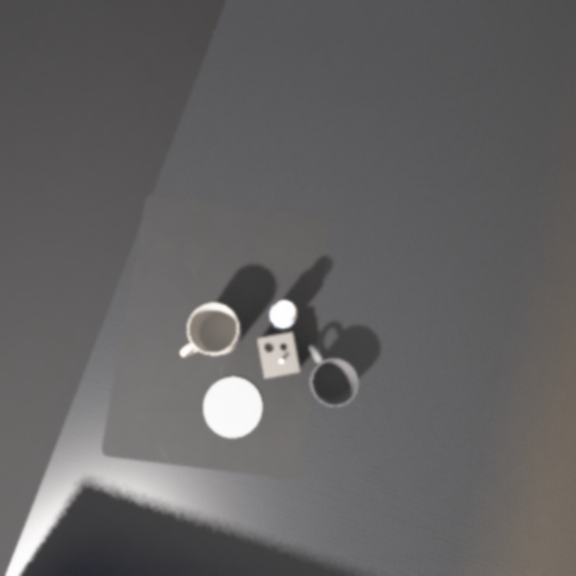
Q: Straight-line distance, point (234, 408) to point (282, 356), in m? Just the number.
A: 0.137
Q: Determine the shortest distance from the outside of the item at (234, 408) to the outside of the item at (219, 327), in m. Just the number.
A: 0.044
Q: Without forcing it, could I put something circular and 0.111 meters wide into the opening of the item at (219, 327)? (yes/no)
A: No
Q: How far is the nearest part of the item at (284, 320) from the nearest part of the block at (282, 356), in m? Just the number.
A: 0.010
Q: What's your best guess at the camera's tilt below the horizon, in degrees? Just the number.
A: 80
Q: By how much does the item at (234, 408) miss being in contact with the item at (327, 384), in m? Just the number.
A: 0.091
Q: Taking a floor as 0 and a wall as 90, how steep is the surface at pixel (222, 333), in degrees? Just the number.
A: 0
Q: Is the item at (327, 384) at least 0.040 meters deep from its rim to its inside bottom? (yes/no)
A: Yes
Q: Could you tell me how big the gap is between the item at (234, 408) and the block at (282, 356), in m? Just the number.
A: 0.025
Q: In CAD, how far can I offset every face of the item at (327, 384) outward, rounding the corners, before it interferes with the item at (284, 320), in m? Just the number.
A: 0.047
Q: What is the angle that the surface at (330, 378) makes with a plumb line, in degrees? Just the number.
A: 90
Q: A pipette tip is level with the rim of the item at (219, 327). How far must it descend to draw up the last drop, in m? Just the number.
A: 0.093
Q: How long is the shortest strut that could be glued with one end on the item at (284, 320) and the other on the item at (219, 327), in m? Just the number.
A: 0.055
